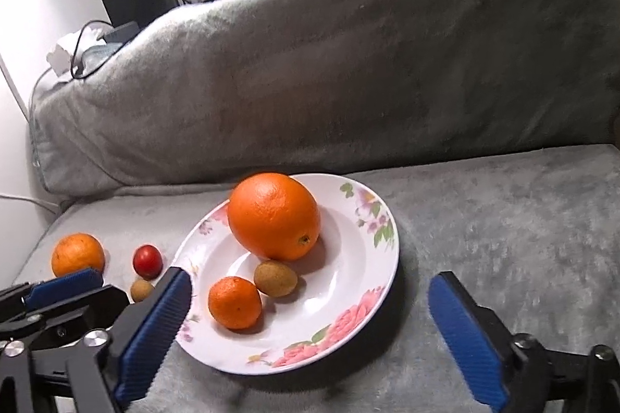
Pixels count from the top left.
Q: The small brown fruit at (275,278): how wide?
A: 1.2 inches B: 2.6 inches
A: A
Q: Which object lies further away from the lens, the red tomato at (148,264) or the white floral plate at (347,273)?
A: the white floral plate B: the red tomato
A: B
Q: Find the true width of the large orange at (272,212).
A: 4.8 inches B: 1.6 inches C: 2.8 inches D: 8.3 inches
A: C
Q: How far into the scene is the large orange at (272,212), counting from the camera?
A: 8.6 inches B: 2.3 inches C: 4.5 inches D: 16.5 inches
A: A
